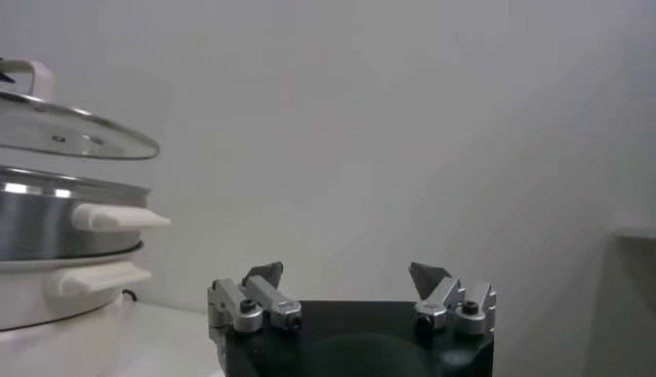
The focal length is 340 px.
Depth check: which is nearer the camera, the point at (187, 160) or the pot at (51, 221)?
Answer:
the pot at (51, 221)
